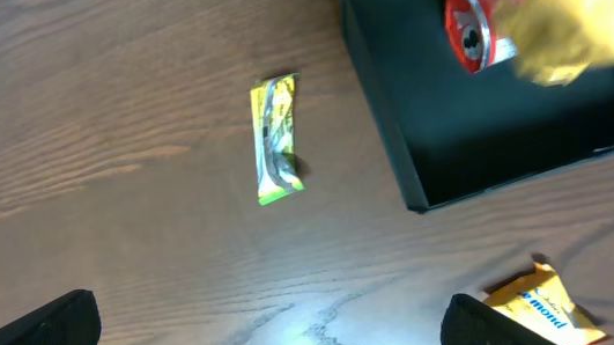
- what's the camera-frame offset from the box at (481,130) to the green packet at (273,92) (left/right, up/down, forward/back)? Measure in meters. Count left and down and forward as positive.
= +0.187, -0.037, +0.015
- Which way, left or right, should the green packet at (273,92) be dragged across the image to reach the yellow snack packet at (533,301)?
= right
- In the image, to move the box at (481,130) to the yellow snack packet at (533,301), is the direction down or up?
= down
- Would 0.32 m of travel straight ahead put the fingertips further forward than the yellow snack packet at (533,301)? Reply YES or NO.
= YES
